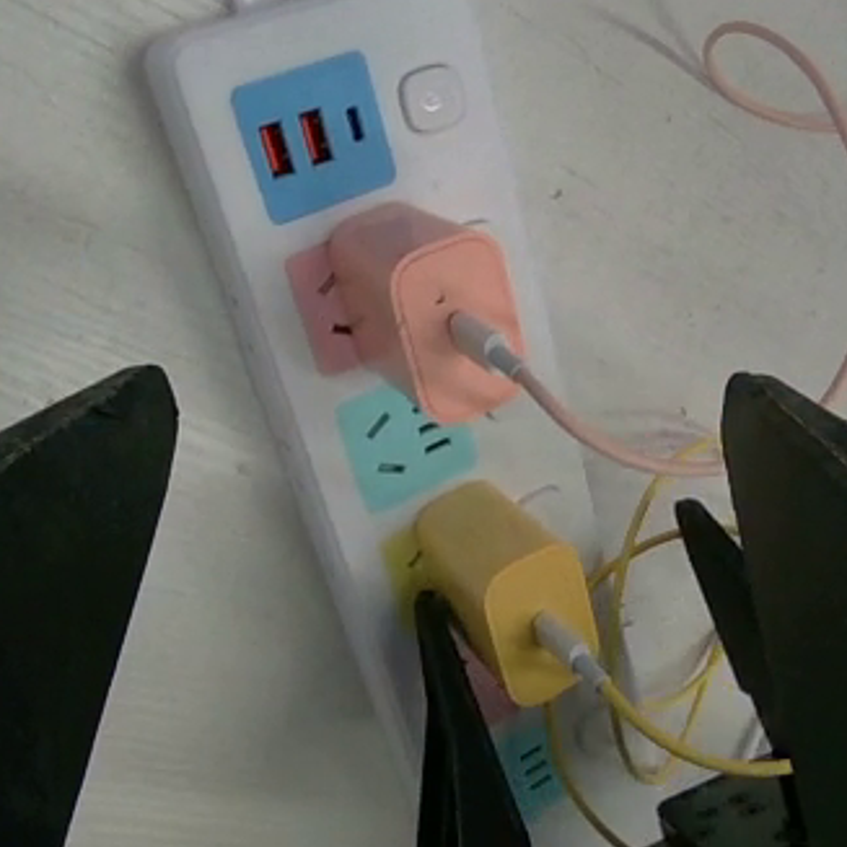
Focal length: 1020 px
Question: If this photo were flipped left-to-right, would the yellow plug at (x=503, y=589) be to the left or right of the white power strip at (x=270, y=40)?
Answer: Left

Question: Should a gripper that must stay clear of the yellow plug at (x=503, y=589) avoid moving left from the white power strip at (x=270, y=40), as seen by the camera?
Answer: No

